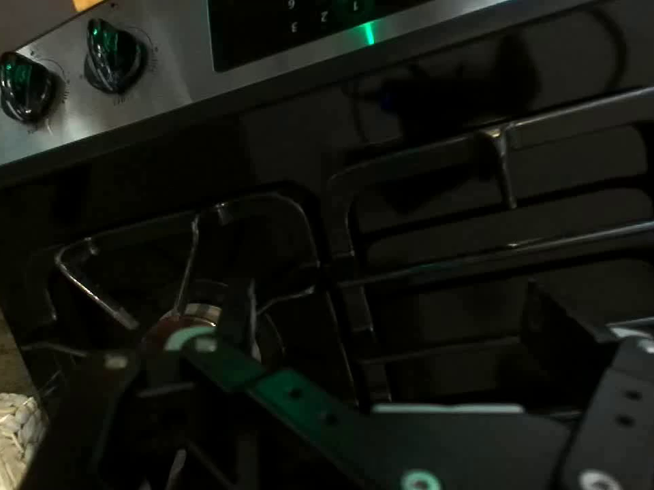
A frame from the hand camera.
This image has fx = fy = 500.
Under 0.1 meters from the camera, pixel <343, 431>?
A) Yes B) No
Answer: A
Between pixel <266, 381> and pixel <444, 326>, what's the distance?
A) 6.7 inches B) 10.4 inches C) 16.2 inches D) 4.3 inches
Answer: B
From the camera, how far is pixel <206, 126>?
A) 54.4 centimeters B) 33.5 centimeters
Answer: B
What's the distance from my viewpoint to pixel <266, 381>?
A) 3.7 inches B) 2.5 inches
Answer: A
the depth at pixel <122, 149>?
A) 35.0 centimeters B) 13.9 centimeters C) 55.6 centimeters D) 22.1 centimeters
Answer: A
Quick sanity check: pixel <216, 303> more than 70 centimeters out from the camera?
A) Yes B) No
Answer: B
